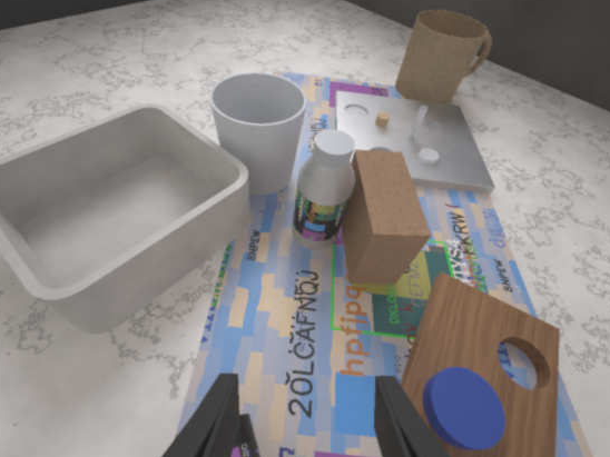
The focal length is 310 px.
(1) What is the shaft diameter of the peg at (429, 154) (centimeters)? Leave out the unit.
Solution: 2.3
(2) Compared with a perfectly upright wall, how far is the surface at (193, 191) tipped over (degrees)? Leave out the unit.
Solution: 90
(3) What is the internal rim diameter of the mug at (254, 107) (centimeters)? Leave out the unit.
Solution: 8.5
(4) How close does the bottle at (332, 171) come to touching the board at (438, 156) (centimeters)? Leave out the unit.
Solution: 6.4
